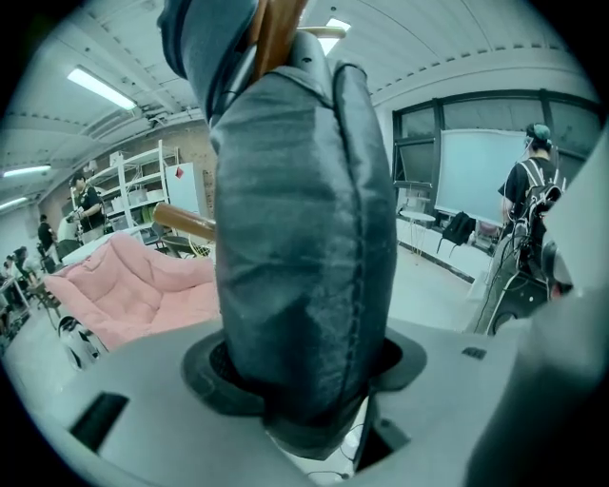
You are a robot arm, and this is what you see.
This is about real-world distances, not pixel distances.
Prompt: How far is the point at (176, 216) from the point at (422, 149)? Tell me briefly.
Response: Looks like 3.0 m.

Prompt: Work out how far the point at (422, 149) is from the camera's viewpoint. Answer in a sentence.
Response: I'd say 1.7 m.

Prompt: At what distance from the camera does the point at (402, 249) appear? Tell me briefly.
Response: 2.1 m or so.

Prompt: Quick one: depth of the point at (405, 243)? Tell me briefly.
Response: Maybe 2.1 m.

Prompt: Looking at this photo, is the point at (437, 243) or the point at (411, 282) farther from where the picture was taken? Answer in a sentence.
Response: I think the point at (437, 243).

Prompt: Can you estimate how far the point at (411, 282) is from the point at (402, 249)? Tell me briefly.
Response: Looks like 0.9 m.

Prompt: If I drew a straight line from the point at (437, 243) to the point at (405, 243), how long would it be? Tell me briefly.
Response: 0.5 m or so.

Prompt: Between the point at (176, 216) and the point at (199, 255), which is further from where the shot was taken? Answer in a sentence.
Response: That's the point at (199, 255).

